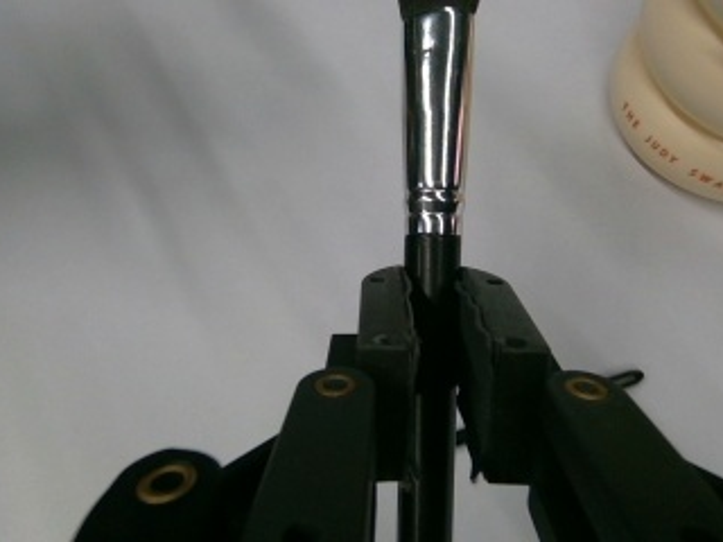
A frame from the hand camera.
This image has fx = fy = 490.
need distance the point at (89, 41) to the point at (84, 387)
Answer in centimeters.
19.7
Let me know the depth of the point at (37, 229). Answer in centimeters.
24.1
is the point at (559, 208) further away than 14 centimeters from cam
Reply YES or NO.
YES
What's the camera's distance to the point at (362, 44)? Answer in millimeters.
251
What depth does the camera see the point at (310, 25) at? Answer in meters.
0.261
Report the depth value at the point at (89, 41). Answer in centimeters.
28.2
